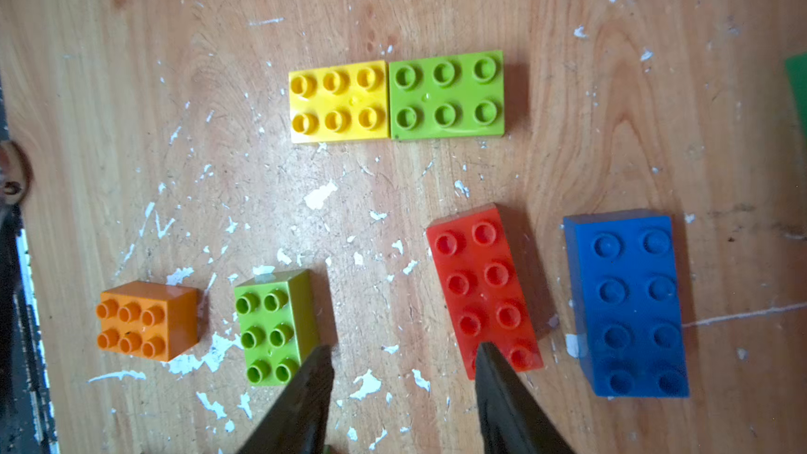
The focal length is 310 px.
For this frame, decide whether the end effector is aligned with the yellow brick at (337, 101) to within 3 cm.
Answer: No.
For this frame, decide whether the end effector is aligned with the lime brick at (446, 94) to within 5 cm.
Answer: No.
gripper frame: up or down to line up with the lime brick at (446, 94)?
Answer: Up.
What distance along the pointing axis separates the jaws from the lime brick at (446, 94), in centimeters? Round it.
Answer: 7 cm.
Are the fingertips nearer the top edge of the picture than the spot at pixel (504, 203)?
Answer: No.
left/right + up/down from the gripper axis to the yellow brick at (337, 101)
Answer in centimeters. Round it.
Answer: Left: 3 cm, up: 6 cm.
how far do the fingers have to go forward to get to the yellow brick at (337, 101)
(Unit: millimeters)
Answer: 81 mm.
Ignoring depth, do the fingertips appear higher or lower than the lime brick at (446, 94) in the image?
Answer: Lower.
